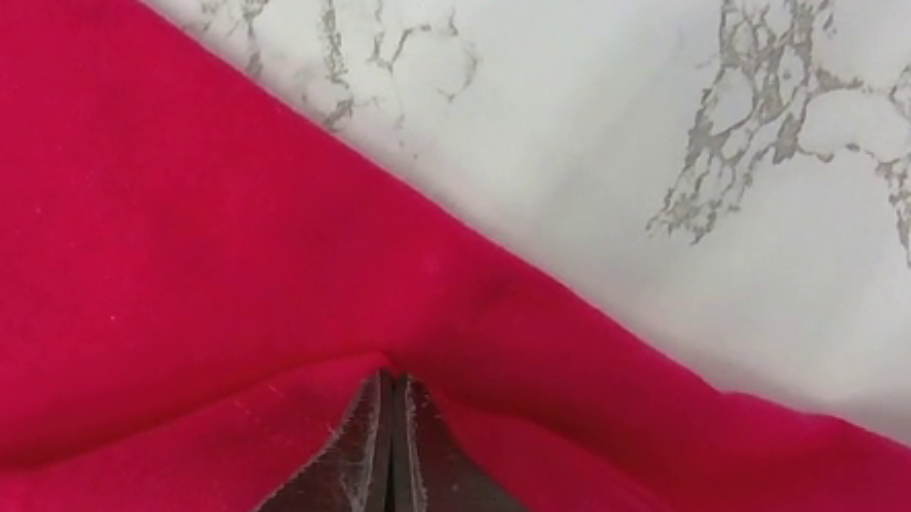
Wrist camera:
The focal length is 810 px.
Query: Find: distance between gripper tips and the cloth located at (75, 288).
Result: 0.060 m
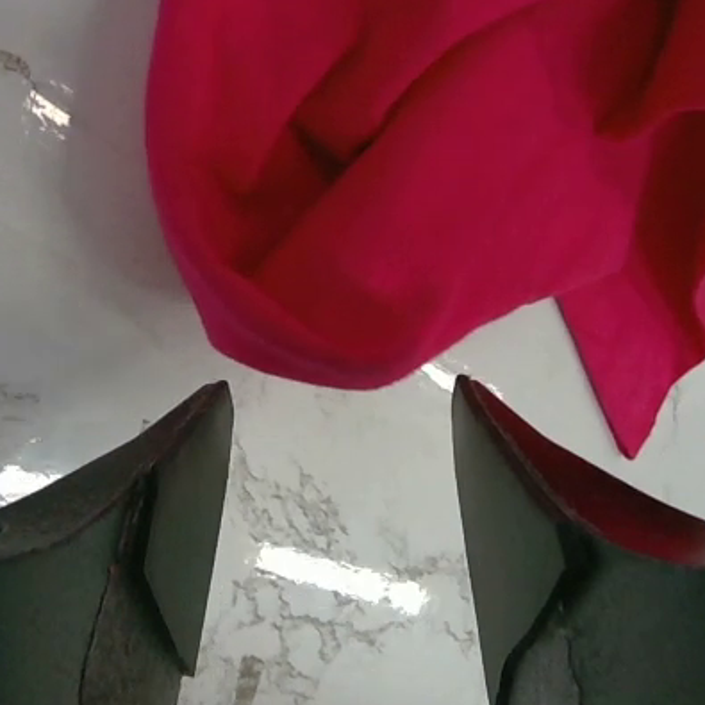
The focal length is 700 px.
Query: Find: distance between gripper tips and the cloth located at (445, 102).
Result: 0.072 m
